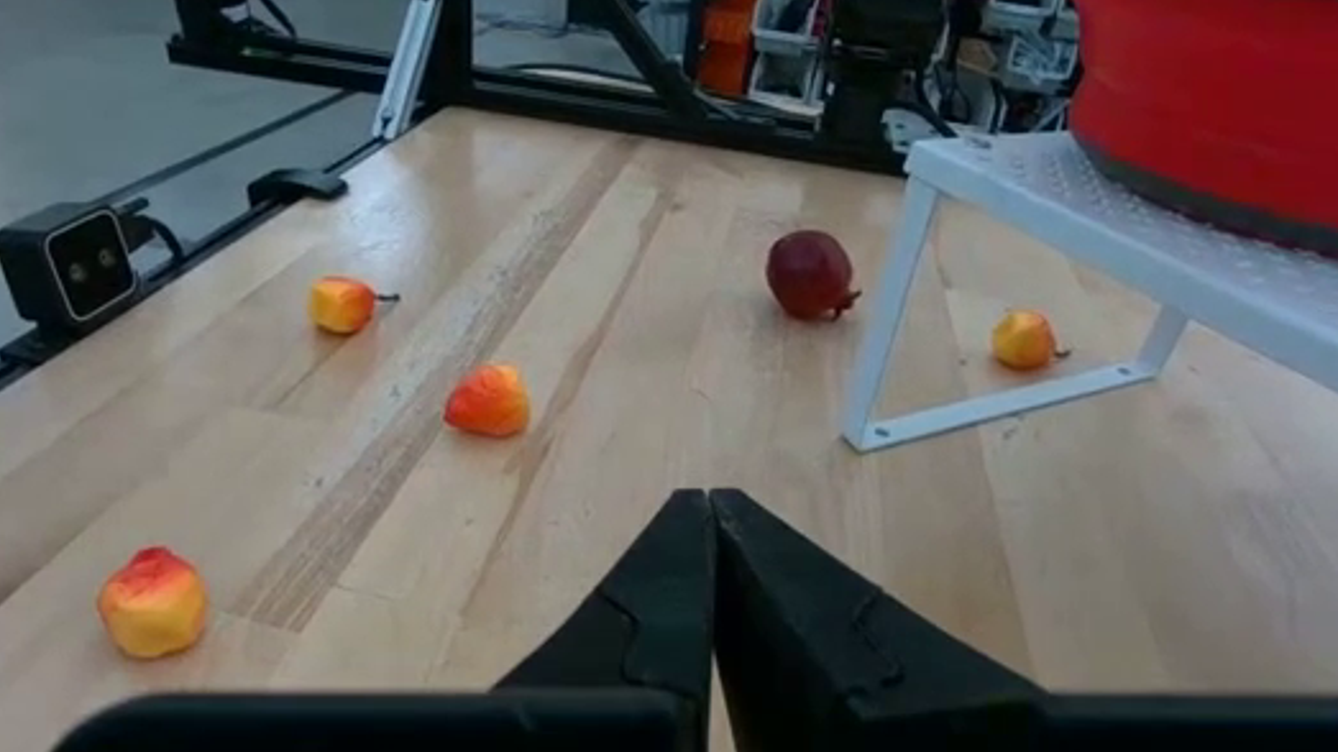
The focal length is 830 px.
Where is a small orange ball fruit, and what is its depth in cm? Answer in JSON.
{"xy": [149, 602], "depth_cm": 23.9}
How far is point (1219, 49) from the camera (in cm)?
21.5
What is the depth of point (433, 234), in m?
0.519
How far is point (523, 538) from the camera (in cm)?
30.5
